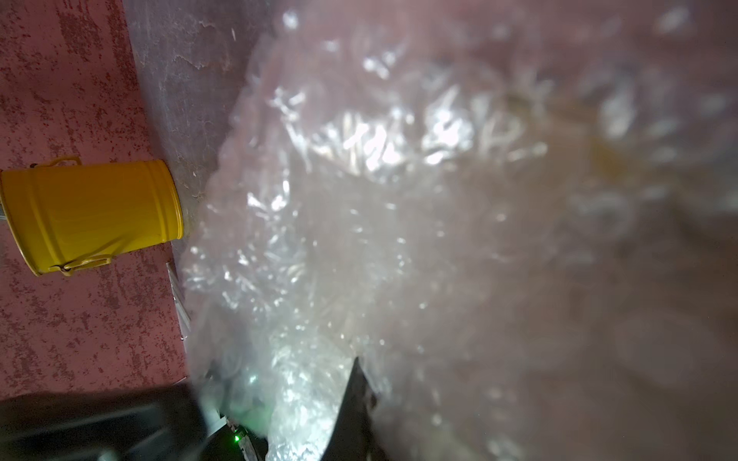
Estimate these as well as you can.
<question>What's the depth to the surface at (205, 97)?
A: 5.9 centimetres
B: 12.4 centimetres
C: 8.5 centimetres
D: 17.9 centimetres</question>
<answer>D</answer>
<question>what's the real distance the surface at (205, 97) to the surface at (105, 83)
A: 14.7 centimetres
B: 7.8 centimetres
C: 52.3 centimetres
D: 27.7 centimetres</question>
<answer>D</answer>
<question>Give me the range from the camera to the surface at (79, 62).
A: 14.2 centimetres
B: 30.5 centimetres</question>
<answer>B</answer>
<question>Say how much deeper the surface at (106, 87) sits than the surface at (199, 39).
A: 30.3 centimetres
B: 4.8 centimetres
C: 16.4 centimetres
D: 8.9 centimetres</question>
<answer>C</answer>
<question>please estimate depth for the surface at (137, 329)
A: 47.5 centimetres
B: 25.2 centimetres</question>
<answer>A</answer>
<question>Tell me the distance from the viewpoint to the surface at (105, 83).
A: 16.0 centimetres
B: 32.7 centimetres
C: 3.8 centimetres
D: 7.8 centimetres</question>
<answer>B</answer>
